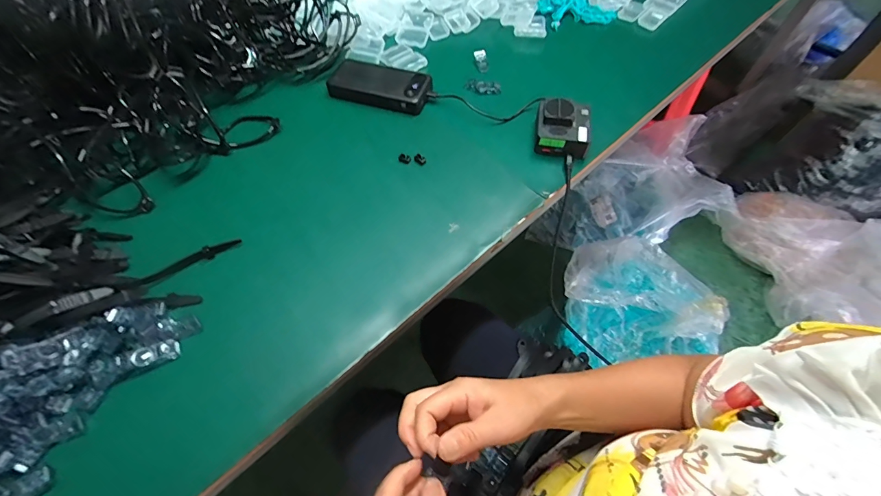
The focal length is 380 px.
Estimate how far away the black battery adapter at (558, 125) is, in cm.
53.6
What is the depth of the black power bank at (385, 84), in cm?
60.5
